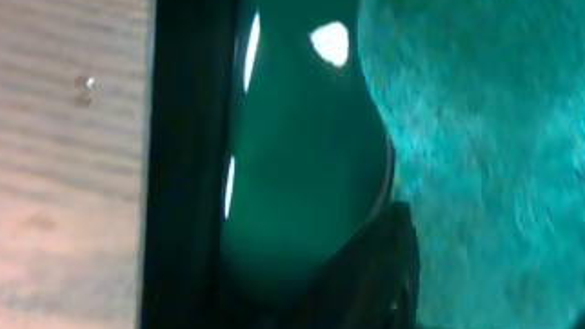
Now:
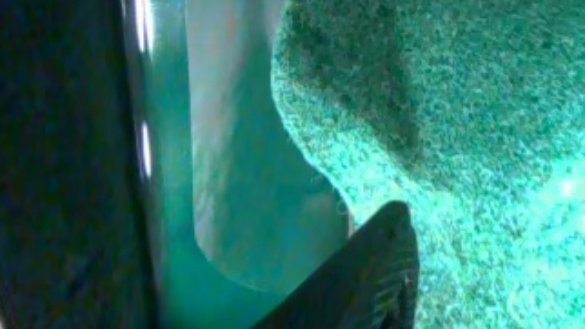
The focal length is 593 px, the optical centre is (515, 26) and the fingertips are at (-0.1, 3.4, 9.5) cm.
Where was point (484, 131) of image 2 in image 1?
[509, 66]
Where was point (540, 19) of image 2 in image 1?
out of view
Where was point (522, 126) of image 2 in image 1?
[536, 64]
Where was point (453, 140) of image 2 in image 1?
[487, 72]
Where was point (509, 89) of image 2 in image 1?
[529, 36]
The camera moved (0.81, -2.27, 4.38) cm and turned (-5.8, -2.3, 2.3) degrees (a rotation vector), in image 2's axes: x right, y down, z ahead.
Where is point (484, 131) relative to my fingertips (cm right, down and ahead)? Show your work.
Same point in image 1: (509, 66)
Lens distortion: small
Without the rotation = (509, 66) rotated by (5.8, 2.3, -2.3) degrees = (533, 6)
Shift in y = 6 − 131 = -125 px
Pixels from centre = 6 − 26 = -20 px
Depth = (focal length × move down − pixels from centre × move ahead) ÷ shift = (593 × (-2.27) − (-20) × 4.38) ÷ (-125) = (-1346.11 − (-87.6)) ÷ (-125) = -1258.51 ÷ (-125) = 10.1 cm
Right of the camera = (x − centre x) × depth ÷ focal length = (484 − 515) × 10.1 ÷ 593 = -0.5 cm
Down from the camera = (y − centre y) × depth ÷ focal length = (131 − 26) × 10.1 ÷ 593 = 1.8 cm
From the fingertips = (right, down, depth) − fingertips = (-0.5, 1.8, 10.1) − (-0.1, 3.4, 9.5) = (-0.4, -1.6, 0.6) cm
Between the fingers? maybe
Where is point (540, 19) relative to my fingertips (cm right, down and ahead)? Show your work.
Same point in image 1: out of view, so can't triangulate
Depth by eye ≈ 9.2 cm
Right of the camera = (x − centre x) × depth ÷ focal length = (540 − 515) × 9.2 ÷ 593 = 0.4 cm
Down from the camera = (y − centre y) × depth ÷ focal length = (19 − 26) × 9.2 ÷ 593 = -0.1 cm
From the fingertips = (right, down, depth) − fingertips = (0.4, -0.1, 9.2) − (-0.1, 3.4, 9.5) = (0.5, -3.5, -0.3) cm
Between the fingers? no
